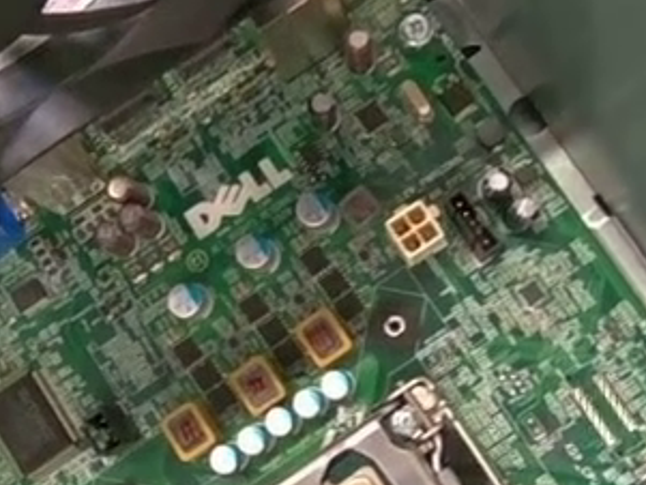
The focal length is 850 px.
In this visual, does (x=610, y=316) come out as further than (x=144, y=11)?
Yes

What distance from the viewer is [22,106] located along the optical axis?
0.521 ft

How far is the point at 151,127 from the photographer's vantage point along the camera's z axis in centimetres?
21.4

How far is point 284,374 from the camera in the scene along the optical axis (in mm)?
198

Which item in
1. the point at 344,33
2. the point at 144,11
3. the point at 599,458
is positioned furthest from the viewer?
the point at 344,33

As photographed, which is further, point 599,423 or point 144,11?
point 599,423

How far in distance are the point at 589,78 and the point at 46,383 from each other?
0.461 ft

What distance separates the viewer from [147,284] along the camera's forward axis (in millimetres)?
207

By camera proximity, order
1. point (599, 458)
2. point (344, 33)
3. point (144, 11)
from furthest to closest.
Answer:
point (344, 33) → point (599, 458) → point (144, 11)

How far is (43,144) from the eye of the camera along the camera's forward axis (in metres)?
0.16

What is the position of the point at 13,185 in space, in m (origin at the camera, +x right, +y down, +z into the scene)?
(-0.064, -0.012, 0.185)

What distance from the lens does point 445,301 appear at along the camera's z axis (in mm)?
197

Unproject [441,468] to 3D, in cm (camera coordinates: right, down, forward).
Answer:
(2.7, 5.1, 18.7)

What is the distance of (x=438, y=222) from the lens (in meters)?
0.20

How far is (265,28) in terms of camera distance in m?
0.19

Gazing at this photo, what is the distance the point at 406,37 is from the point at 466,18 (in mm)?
19

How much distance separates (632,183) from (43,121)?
11.8 centimetres

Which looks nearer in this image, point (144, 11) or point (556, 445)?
point (144, 11)

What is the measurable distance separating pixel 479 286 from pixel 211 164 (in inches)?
2.80

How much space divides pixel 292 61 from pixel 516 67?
5.3 cm

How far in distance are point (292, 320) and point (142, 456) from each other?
47 mm

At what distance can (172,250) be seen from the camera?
207mm

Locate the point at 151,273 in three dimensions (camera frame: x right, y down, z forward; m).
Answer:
(-0.041, 0.008, 0.207)
